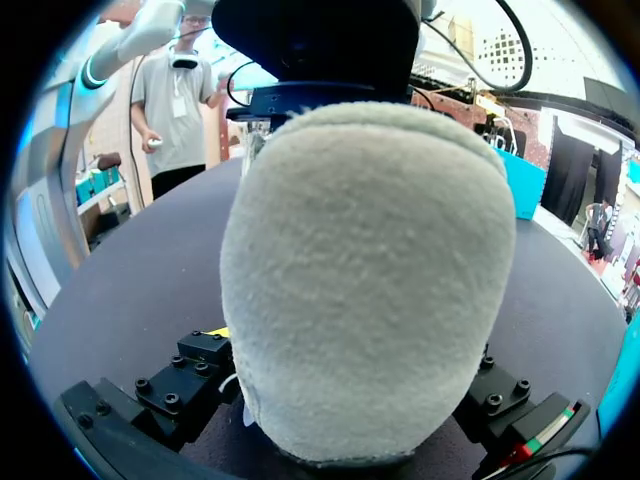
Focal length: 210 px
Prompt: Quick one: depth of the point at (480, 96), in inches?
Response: Looks like 139.8 inches.

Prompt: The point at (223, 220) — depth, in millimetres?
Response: Estimated at 267 millimetres.

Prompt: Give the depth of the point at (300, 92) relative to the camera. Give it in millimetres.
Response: Looks like 93 millimetres.

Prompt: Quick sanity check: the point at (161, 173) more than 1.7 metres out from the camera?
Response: No

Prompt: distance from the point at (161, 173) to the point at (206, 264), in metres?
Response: 0.887 metres or so.

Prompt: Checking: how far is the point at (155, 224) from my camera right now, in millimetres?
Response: Roughly 256 millimetres.

